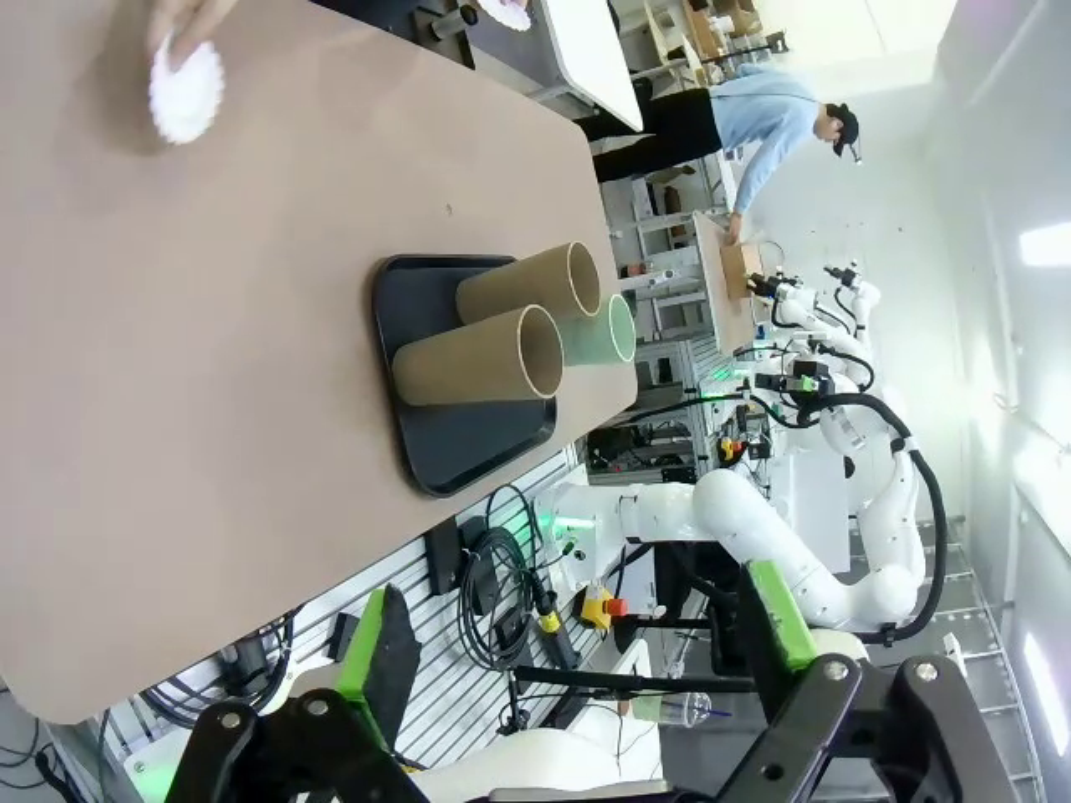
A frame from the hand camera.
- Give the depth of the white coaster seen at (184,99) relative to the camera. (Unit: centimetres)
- 36.6 centimetres.
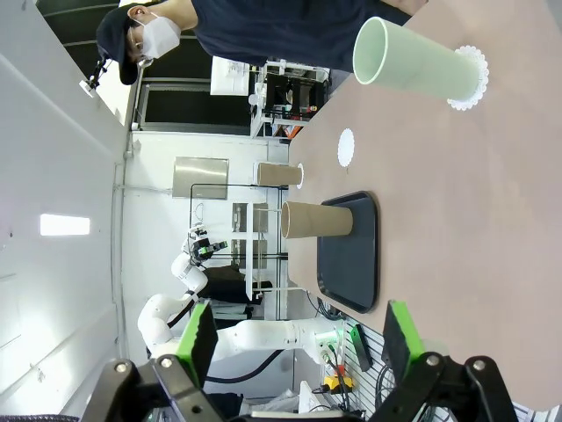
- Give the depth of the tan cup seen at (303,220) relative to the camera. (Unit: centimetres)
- 68.7 centimetres.
